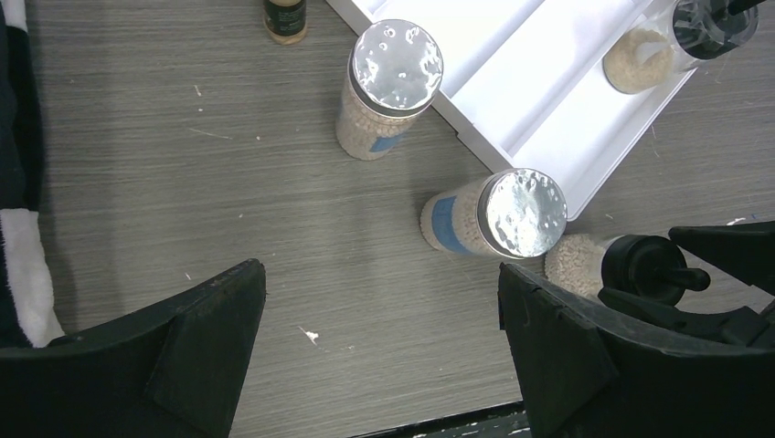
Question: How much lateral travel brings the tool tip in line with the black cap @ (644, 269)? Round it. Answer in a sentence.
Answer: To line the gripper up with the black cap @ (644, 269), it needs to move 20 centimetres to the right.

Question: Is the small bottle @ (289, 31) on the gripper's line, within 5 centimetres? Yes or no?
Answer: No

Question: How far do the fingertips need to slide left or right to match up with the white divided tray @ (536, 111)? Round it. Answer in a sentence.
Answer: To be in line with the white divided tray, the fingertips should slide 16 centimetres to the right.

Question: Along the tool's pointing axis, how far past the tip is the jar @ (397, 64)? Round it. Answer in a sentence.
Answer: Along the tool axis, the jar @ (397, 64) sits beyond the tool tip by 14 centimetres.

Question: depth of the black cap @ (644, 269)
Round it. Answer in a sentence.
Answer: From where the picture was taken, the black cap @ (644, 269) is about 30 centimetres away.

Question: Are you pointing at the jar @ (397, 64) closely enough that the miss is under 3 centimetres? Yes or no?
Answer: Yes

